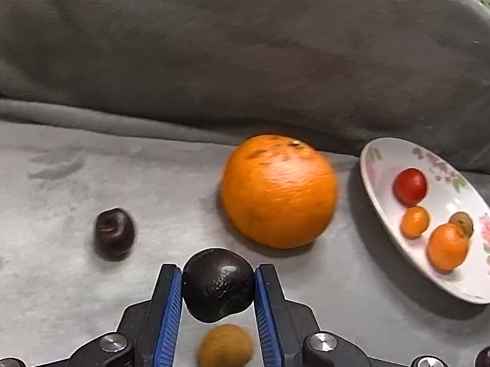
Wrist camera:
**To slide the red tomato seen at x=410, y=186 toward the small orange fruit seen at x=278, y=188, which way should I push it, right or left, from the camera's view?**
left

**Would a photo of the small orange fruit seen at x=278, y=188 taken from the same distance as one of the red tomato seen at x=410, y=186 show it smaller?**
no

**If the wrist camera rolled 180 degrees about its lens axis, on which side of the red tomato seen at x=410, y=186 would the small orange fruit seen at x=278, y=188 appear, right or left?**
right

